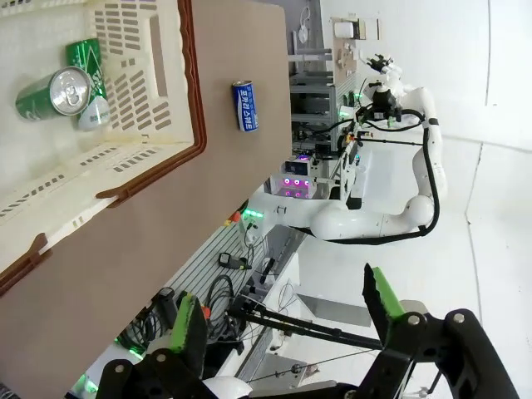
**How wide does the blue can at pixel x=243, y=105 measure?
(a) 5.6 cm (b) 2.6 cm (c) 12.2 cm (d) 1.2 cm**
a

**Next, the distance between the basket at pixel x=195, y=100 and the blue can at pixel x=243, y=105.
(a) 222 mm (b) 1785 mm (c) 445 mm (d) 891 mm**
c

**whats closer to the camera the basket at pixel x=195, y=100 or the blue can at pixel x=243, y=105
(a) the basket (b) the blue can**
a

